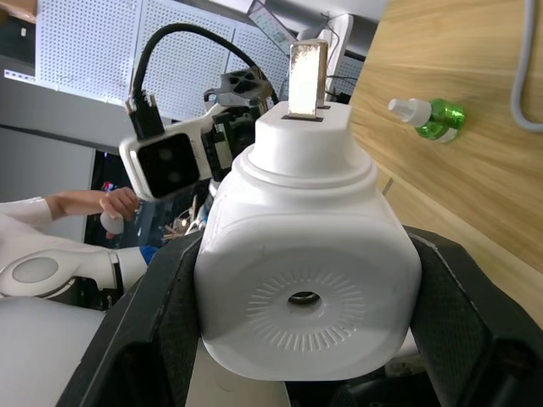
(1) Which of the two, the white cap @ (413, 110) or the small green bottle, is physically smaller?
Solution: The white cap.
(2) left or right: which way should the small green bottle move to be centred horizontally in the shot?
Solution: Left.
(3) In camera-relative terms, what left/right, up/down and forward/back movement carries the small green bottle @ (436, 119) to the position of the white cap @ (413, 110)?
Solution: Left by 1.0 inches, up by 0.3 inches, back by 0.1 inches.
